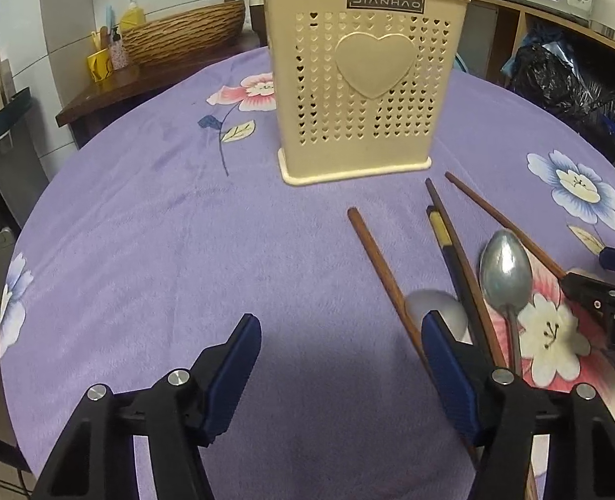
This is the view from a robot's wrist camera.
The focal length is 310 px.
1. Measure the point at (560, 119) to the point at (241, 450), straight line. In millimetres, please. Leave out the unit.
838
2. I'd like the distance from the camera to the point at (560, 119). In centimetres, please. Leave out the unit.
49.2
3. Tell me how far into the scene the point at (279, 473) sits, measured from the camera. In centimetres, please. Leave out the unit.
11.0
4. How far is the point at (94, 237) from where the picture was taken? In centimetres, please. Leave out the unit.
21.3
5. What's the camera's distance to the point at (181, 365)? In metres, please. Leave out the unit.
0.146
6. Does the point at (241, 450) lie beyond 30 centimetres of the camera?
No
